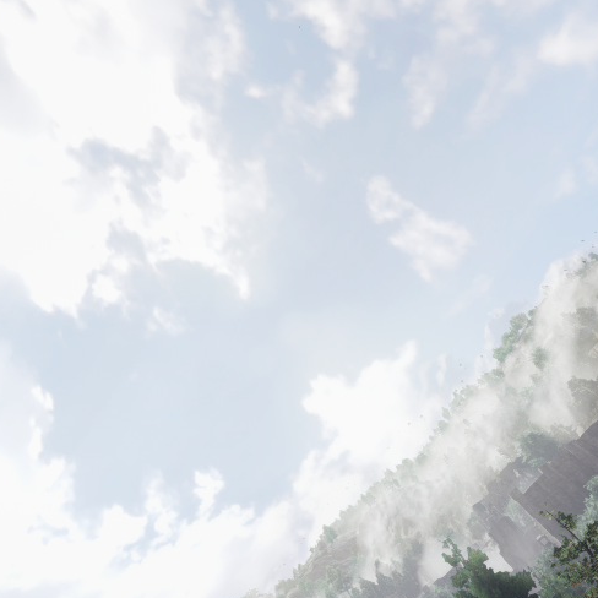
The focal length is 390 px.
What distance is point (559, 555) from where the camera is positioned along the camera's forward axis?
16065 mm

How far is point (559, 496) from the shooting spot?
49.2 metres

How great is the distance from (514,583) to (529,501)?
34.9m

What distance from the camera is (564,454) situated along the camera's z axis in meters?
51.1

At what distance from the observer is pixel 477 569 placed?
876 inches

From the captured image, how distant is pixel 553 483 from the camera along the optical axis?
50.1 m

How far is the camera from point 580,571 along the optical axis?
14168 mm

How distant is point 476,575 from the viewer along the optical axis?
72.9 feet

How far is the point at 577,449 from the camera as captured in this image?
50551 mm

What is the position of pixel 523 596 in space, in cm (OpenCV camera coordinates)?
(1157, 1556, 2067)

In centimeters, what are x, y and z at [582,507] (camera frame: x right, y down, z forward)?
(3337, 2505, 4789)

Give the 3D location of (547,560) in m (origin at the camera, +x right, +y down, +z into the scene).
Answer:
(24.41, 26.19, 39.72)

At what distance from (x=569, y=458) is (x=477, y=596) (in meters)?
37.5

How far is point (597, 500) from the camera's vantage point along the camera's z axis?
42.0m
